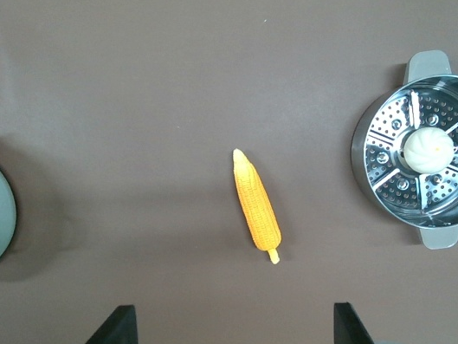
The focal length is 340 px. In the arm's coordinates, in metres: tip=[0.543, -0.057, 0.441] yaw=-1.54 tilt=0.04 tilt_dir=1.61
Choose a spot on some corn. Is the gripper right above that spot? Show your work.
Corn: pixel (259, 215)
Where the gripper would land: (259, 193)
Gap right in the image ≈ -0.001 m
Gap up in the image ≈ -0.035 m
Image right, in the arm's axes = (cos(yaw), sin(yaw)) = (cos(-1.54), sin(-1.54)) = (0.031, -1.000)
Image up, in the arm's axes = (-sin(yaw), cos(yaw)) = (1.000, 0.031)
Move = gap right × image right + gap up × image up = -0.001 × (0.031, -1.000) + (-0.035) × (1.000, 0.031) = (-0.035, 0.000) m
New position = tip + move = (0.543, -0.057) + (-0.035, 0.000) = (0.508, -0.057) m
Distance to move = √((-0.035)² + 0.000²) = 0.035 m
Lined up (within 0.02 m)? 0.035 ≥ 0.02, so no
